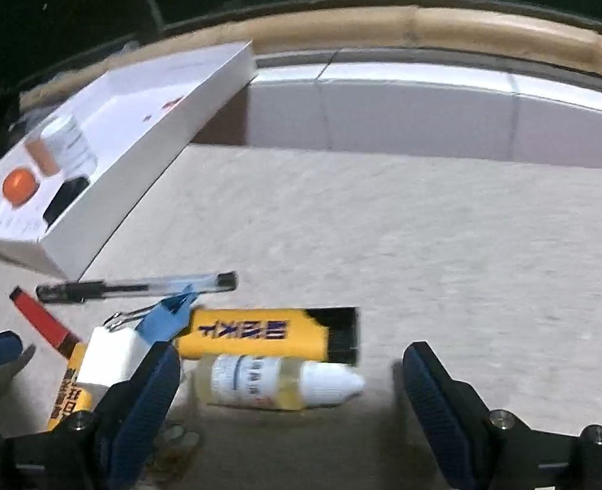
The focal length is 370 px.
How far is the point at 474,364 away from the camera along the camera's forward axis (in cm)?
12.6

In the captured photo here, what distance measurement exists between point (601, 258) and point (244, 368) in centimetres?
17.7

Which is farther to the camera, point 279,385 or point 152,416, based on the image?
point 279,385

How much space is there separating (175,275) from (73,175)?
188 mm

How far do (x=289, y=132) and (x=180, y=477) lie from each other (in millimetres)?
358

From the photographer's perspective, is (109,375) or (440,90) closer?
(109,375)

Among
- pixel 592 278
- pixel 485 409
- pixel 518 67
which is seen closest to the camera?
pixel 485 409

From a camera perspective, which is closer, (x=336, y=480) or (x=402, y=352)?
(x=336, y=480)

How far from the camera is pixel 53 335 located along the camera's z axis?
15.8cm

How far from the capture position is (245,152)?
0.261 meters

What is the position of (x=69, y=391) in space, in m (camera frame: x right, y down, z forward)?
(-0.108, 0.068, 0.136)

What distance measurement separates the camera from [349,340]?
5.20 inches

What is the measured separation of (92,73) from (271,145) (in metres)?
0.329

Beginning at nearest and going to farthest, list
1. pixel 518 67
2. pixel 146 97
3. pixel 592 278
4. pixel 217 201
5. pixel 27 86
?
pixel 592 278 → pixel 217 201 → pixel 518 67 → pixel 146 97 → pixel 27 86

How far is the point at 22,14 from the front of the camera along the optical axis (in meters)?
0.531

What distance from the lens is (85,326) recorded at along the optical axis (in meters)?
0.177

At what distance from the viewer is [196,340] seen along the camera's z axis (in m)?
0.145

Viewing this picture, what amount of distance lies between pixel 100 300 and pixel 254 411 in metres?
0.119

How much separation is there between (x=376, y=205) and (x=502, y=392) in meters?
0.118

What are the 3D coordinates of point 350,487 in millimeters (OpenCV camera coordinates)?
(18, 84, 105)

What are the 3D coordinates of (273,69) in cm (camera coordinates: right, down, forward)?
(-3.0, -20.0, 38.1)

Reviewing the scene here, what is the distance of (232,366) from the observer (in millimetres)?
122

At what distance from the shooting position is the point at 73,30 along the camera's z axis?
545 mm
